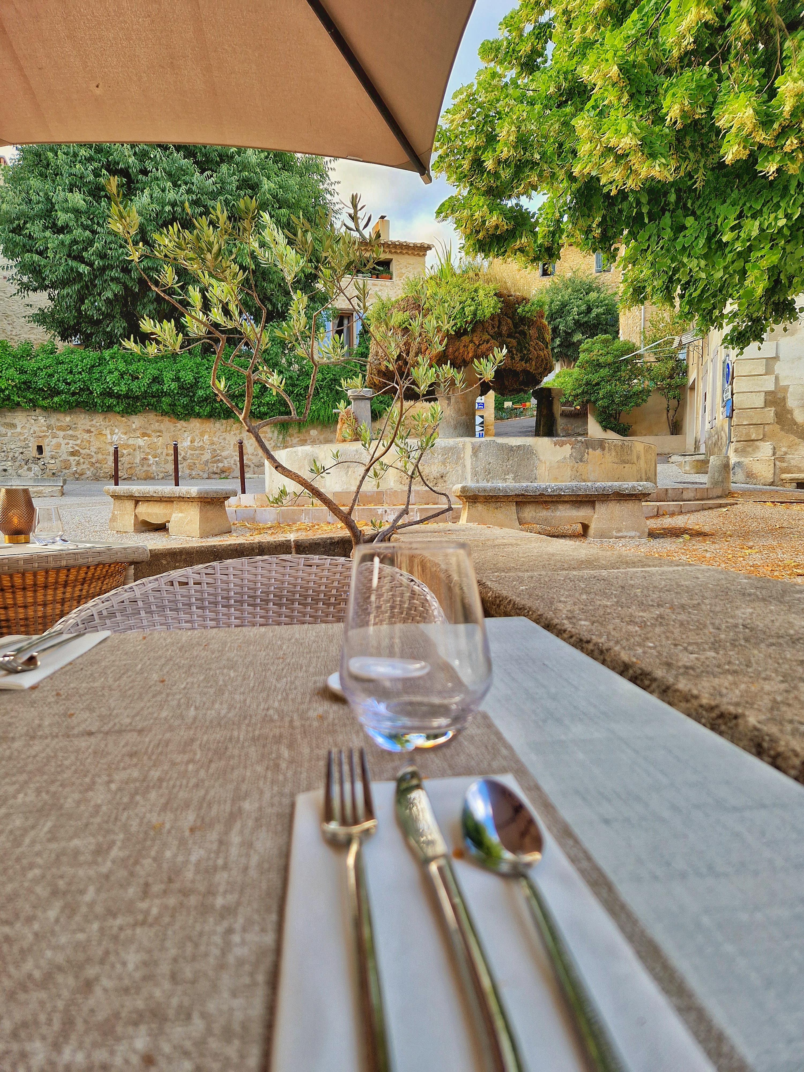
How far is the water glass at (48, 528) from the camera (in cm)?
227.0
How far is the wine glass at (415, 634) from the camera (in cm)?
43.0
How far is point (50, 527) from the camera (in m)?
2.225
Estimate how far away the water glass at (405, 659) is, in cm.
43.0
